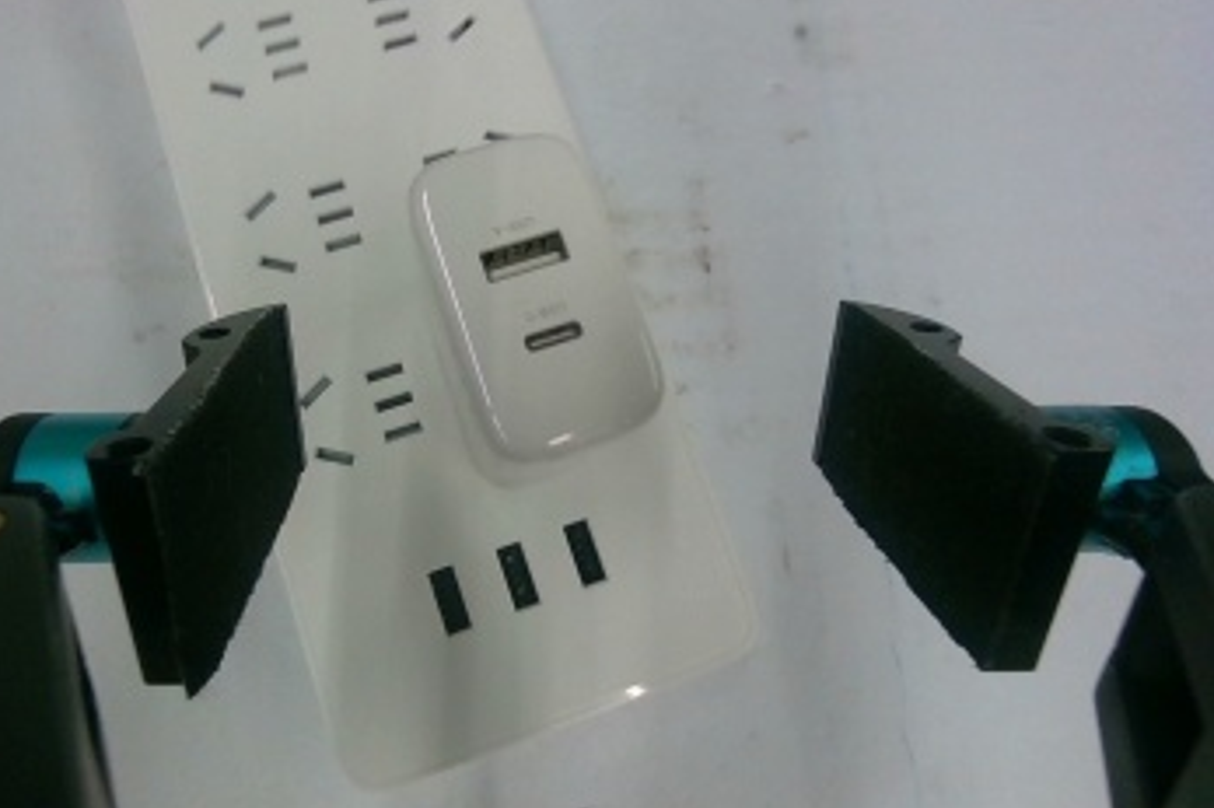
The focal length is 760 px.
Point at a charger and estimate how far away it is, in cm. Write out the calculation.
Pixel: (540, 320)
Edges: (487, 149), (587, 447)
Span in pixels = sqrt((587 - 487)**2 + (447 - 149)**2) = 314 px
True span ~ 4.7 cm
Distance from the camera = focal length * true span / span in pixels = 760 * 4.7 / 314 = 11.4 cm
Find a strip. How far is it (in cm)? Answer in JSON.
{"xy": [460, 554], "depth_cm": 14.9}
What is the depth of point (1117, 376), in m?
0.199
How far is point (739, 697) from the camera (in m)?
0.176
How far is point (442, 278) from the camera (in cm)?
11.0
